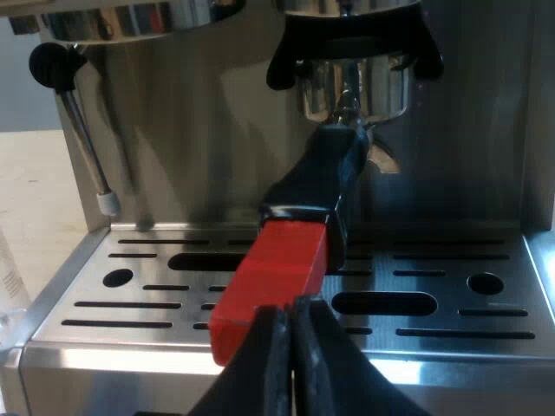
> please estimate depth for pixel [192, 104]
33.3 cm.
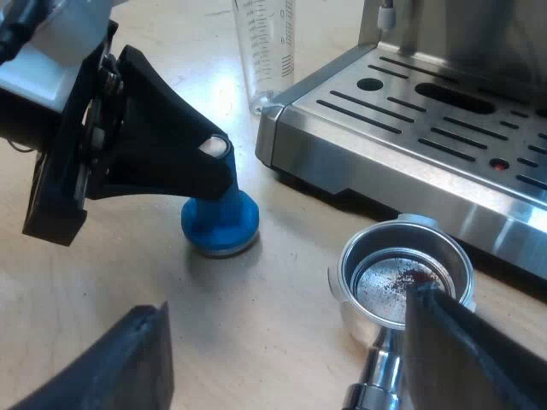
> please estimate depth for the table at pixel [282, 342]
28.7 cm.
